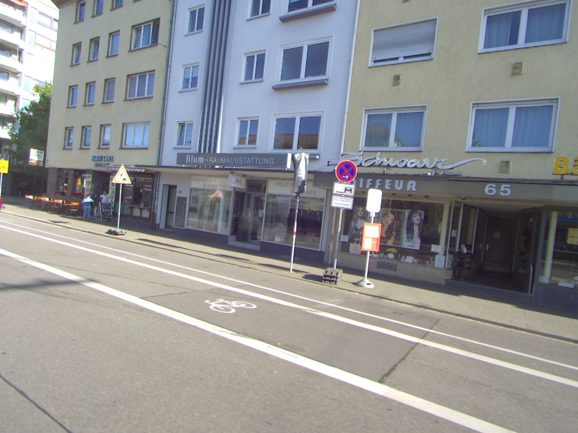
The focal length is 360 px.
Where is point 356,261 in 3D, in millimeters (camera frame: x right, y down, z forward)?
(2393, 1538, 12713)

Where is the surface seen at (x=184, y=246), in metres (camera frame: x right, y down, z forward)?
(-4.16, 1.15, 14.15)

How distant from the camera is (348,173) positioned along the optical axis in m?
10.0

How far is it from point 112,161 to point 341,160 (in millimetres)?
15526

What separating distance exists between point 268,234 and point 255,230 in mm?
3932

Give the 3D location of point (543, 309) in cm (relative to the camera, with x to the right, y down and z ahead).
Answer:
(654, 231, 907)

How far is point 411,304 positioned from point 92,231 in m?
14.3

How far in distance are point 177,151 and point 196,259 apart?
8.43 meters

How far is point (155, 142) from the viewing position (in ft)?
62.9

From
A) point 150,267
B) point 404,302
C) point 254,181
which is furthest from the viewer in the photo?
point 254,181

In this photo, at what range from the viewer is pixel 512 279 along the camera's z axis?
13.6 metres

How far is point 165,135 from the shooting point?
18.7 m

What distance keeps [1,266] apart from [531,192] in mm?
11896

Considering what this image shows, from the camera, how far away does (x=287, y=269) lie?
1125 cm

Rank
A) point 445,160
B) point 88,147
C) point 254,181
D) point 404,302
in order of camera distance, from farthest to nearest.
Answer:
1. point 88,147
2. point 254,181
3. point 445,160
4. point 404,302

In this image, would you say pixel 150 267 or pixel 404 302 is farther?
pixel 150 267

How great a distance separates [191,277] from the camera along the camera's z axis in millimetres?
8336

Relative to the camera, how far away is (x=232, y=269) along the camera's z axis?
10368mm

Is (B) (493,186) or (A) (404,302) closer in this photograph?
(A) (404,302)

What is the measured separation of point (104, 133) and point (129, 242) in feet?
37.2

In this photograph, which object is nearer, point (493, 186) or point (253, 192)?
point (493, 186)

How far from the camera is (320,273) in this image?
11130 millimetres

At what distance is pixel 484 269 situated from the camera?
16.2 meters
